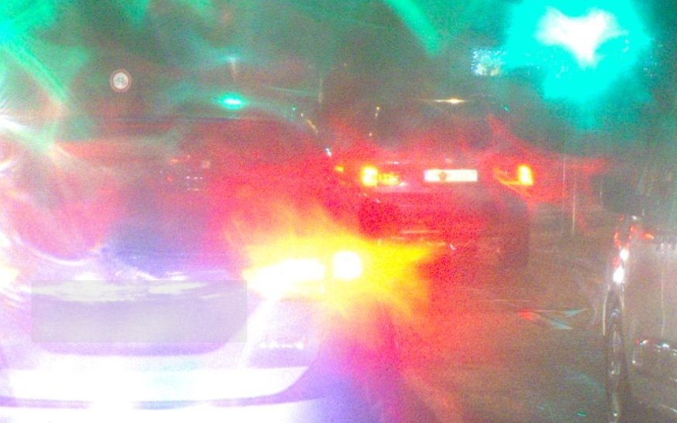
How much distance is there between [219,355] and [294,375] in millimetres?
230

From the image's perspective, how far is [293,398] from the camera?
7.97 meters

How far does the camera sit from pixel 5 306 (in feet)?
26.0

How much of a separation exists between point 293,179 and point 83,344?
2.60 feet

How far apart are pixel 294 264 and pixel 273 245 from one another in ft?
0.29

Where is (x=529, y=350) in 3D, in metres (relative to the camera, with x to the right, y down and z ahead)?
(0.57, 0.41, 8.02)

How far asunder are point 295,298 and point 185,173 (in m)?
0.50

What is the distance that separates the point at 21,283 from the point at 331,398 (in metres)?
0.98

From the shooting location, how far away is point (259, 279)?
7.97 metres

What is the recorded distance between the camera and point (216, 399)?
26.1 ft

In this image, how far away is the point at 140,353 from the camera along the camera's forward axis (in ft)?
26.1

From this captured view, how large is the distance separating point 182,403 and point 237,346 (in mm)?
237

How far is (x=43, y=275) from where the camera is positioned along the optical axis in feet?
26.0

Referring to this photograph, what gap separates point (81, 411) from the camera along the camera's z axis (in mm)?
7922

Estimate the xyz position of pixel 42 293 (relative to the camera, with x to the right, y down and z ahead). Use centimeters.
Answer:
(-88, 24, 792)

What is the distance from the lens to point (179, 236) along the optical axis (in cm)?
793

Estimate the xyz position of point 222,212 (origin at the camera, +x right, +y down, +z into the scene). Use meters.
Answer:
(-0.35, 0.00, 7.98)

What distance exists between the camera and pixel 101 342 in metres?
7.93
